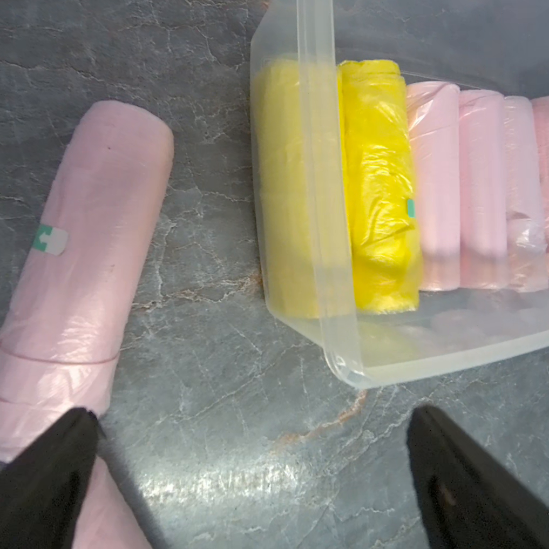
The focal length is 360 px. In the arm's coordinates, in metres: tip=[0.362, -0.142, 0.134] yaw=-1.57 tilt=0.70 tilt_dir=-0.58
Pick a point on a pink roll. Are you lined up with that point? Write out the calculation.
Pink roll: at (431, 96)
Where the gripper would land, going straight down: (155, 337)
Gap right in the picture ≈ 0.161 m
Gap up in the picture ≈ 0.139 m
Picture right, in the arm's axes = (cos(yaw), sin(yaw)) = (cos(-1.57), sin(-1.57)) = (0.001, -1.000)
Picture up, in the arm's axes = (-sin(yaw), cos(yaw)) = (1.000, 0.001)
Move = gap right * picture right + gap up * picture up = 0.161 * (0.001, -1.000) + 0.139 * (1.000, 0.001) = (0.139, -0.161) m
Goal = tip + move = (0.362, -0.142) + (0.139, -0.161) = (0.501, -0.303) m
Length of the move = sqrt(0.139^2 + (-0.161)^2) = 0.213 m
Lined up (within 0.02 m)? 0.213 >= 0.02, so no
